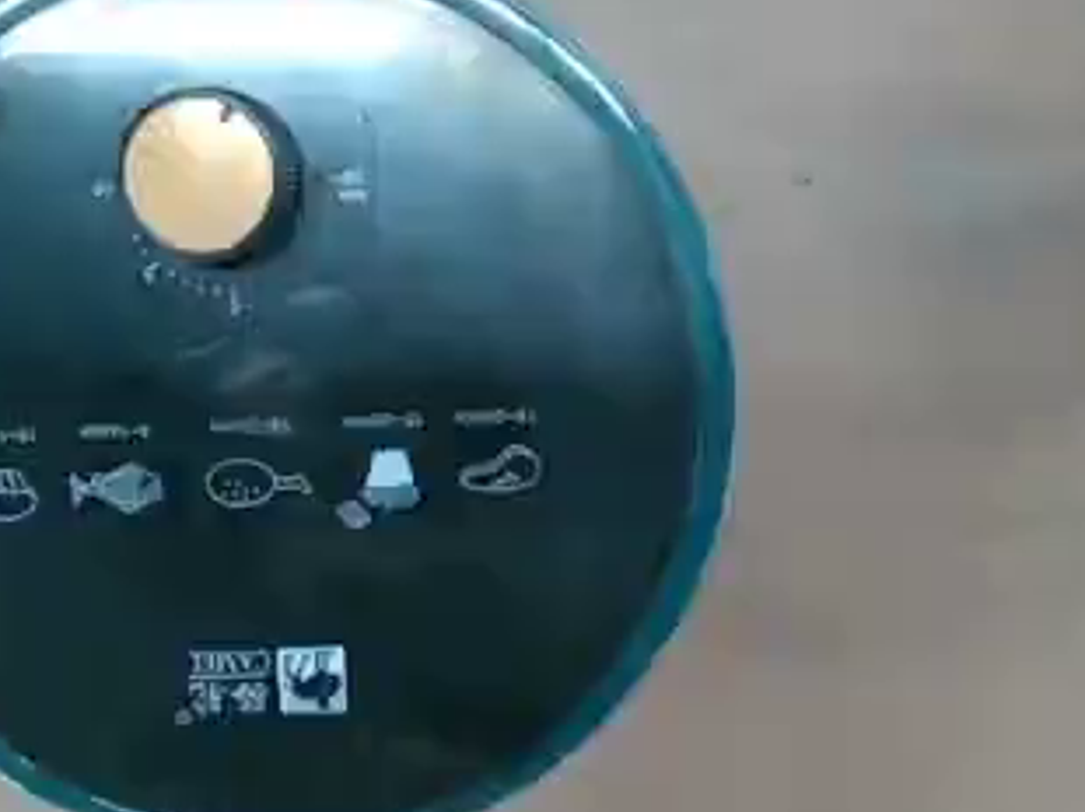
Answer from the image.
0.015 m wide hole, the knob pass or not
no

What's the z-distance of the knob from the camera in m?
0.266 m

